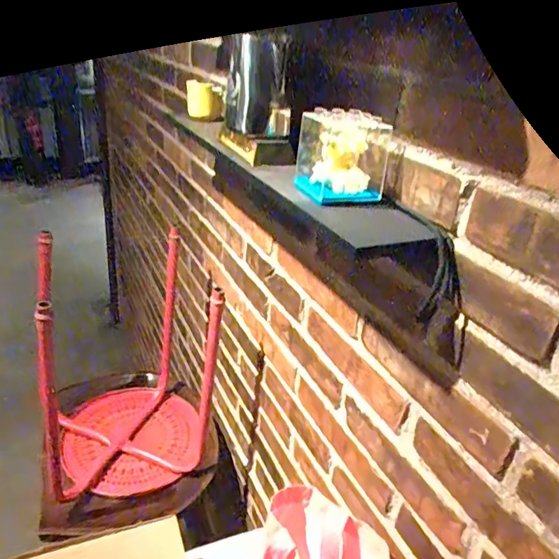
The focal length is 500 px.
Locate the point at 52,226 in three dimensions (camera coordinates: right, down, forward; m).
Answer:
(-0.305, -0.071, 0.670)

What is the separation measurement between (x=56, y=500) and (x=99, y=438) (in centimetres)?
13.3

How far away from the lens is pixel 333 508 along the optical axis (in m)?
0.601

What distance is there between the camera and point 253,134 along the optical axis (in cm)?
65.5

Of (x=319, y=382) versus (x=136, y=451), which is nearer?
(x=319, y=382)

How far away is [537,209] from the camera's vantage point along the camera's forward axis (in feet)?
1.220

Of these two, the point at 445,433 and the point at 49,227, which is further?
the point at 49,227

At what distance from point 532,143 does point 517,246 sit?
0.079m

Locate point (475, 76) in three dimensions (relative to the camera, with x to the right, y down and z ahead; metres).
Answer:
(0.158, -0.163, 0.400)

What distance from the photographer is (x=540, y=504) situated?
0.398m

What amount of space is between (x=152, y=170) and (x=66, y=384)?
53.4 centimetres

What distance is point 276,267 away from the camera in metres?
0.812

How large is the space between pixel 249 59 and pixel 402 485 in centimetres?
53.7

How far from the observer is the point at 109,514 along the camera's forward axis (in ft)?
3.028

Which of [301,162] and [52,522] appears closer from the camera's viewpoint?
[301,162]

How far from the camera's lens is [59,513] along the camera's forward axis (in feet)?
2.959

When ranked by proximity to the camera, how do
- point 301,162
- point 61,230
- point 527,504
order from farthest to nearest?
1. point 61,230
2. point 301,162
3. point 527,504

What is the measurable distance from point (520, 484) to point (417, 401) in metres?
0.130

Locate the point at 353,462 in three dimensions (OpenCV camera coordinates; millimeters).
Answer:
(100, 247, 672)

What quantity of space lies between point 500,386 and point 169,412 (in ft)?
2.629

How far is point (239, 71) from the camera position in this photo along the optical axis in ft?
2.032

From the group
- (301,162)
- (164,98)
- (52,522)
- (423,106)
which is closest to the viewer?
(423,106)

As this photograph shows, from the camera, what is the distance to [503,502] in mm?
430
